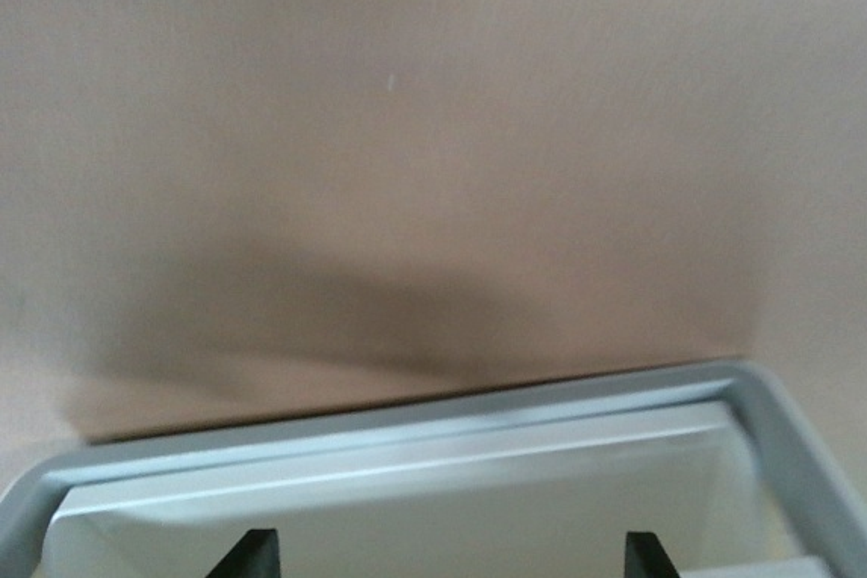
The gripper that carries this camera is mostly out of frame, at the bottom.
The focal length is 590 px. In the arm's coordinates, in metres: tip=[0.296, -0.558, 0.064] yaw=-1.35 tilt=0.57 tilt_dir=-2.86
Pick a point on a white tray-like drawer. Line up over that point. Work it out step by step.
White tray-like drawer: at (454, 412)
Where the gripper would land: (451, 385)
Gap right in the image ≈ 0.001 m
Gap up in the image ≈ -0.004 m
Image right, in the arm's axes = (cos(yaw), sin(yaw)) = (cos(-1.35), sin(-1.35)) = (0.219, -0.976)
Image up, in the arm's axes = (-sin(yaw), cos(yaw)) = (0.976, 0.219)
Move = gap right * image right + gap up * image up = 0.001 * (0.219, -0.976) + (-0.004) * (0.976, 0.219) = (-0.004, -0.002) m
New position = tip + move = (0.296, -0.558) + (-0.004, -0.002) = (0.292, -0.560) m
Length of the move = sqrt((-0.004)^2 + (-0.002)^2) = 0.004 m
Lined up to begin with (within 0.02 m)? 0.004 < 0.02, so yes
